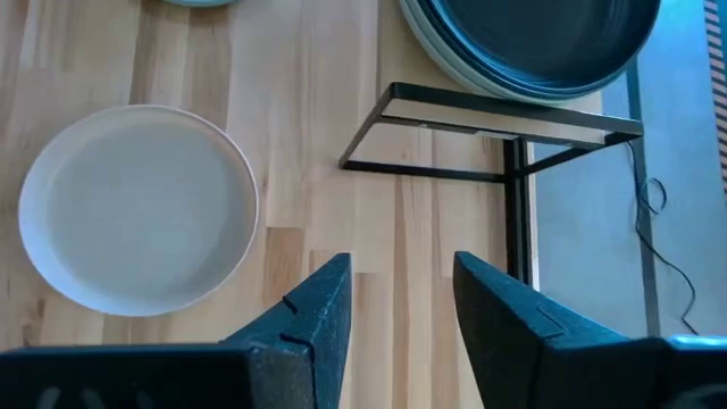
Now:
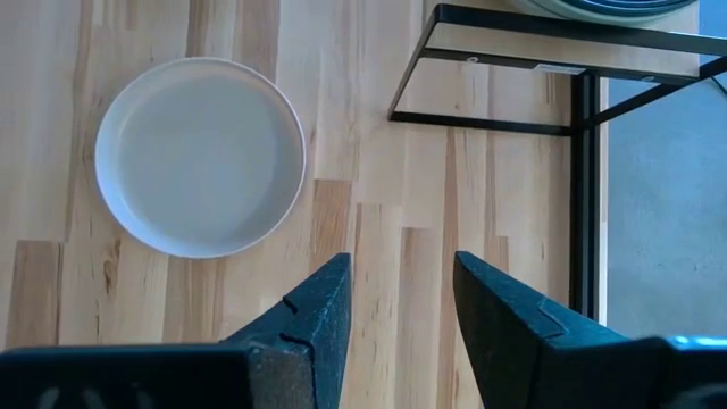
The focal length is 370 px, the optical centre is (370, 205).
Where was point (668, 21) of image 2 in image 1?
[579, 103]
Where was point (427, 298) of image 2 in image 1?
[380, 341]
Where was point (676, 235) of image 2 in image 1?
[591, 259]
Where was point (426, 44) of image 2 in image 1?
[382, 113]
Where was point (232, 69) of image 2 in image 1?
[180, 117]
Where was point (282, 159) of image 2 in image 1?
[233, 208]
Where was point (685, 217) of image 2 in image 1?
[597, 242]
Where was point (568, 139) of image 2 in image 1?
[502, 185]
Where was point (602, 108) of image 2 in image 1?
[530, 160]
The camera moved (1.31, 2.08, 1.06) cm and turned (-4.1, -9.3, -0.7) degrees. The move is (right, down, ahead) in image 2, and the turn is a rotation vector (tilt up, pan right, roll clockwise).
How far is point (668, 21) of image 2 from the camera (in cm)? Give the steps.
Match in image 1: (579, 103)
Lens distortion: small
With the camera's turn undone = (579, 103) rotated by (4.1, 9.3, 0.7) degrees = (675, 63)
Disparity in y = 63 - 21 = 42 px
Pixels from centre = 63 - 205 = -142 px
Depth = (focal length × move down - pixels from centre × move ahead) / disparity = (370 × 2.08 - (-142) × 1.06) / 42 = (769.6 - (-150.52)) / 42 = 920.12 / 42 = 21.9 cm
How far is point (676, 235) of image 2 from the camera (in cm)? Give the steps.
Match in image 1: (591, 259)
Lens distortion: small
With the camera's turn undone = (591, 259) rotated by (4.1, 9.3, 0.7) degrees = (679, 240)
Disparity in y = 240 - 235 = 5 px, too small to triangulate
Depth by eye ≈ 136.2 cm
